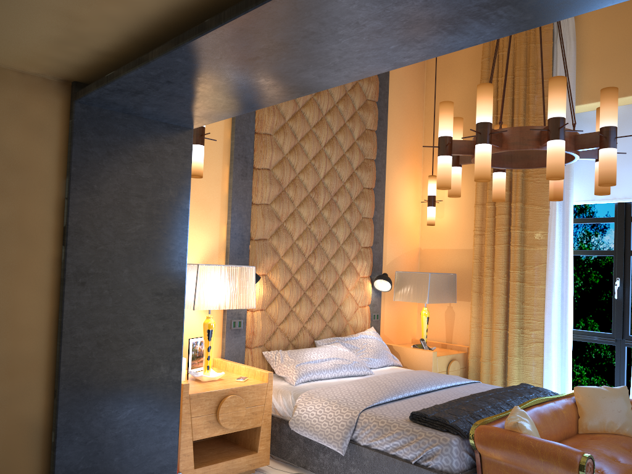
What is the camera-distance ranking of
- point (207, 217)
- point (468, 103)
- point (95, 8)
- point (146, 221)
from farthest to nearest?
point (468, 103) → point (207, 217) → point (146, 221) → point (95, 8)

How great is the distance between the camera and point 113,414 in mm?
2469

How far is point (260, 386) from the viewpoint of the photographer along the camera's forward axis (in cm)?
374

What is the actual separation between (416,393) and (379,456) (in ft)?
2.51

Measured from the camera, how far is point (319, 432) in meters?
3.56

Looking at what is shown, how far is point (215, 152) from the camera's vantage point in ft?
14.1

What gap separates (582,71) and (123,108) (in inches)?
168

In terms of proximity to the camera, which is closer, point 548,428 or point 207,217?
point 548,428

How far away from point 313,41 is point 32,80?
4.39 feet

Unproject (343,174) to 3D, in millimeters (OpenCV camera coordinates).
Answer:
(259, -695, 5170)

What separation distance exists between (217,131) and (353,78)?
2.57 meters

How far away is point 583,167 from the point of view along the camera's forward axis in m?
5.12

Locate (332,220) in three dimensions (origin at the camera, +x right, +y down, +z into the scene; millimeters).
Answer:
(157, -258, 5069)

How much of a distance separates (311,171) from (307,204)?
0.97ft

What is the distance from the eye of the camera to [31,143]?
2.27 metres

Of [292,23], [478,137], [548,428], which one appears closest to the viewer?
[292,23]

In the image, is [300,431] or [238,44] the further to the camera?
[300,431]

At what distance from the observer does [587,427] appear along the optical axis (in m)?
3.65

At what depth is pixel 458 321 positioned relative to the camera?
18.9ft

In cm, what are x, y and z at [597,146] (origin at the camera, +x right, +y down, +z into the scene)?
(155, -56, 302)

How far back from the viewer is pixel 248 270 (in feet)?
12.5

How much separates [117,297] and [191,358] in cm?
163

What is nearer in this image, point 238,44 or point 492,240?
point 238,44
